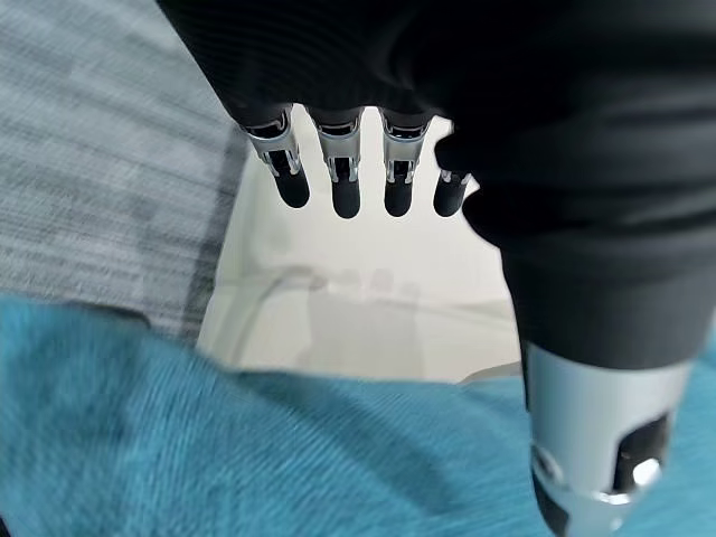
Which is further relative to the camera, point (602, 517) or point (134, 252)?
point (134, 252)

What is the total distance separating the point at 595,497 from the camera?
0.076m

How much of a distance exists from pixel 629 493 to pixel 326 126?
0.153 m

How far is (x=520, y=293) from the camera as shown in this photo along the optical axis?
0.222 feet

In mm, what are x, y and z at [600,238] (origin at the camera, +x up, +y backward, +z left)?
(7, -51, -34)

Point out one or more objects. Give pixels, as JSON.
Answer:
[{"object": "blue cushion", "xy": [224, 448]}]

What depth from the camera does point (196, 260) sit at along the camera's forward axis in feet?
2.553

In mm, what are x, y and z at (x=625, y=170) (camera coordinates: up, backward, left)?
(15, -46, -34)

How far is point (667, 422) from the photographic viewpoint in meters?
0.067

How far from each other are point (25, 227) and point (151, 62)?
0.423 meters

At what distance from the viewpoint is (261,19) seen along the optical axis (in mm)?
66

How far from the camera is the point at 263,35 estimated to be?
69 mm

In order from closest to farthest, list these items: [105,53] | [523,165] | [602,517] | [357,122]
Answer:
[523,165] < [602,517] < [357,122] < [105,53]

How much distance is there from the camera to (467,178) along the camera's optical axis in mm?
171

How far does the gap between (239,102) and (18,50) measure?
0.924 meters

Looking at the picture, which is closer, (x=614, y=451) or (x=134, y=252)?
(x=614, y=451)

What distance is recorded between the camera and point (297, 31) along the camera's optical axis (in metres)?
0.066

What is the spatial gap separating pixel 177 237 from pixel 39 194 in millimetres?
239
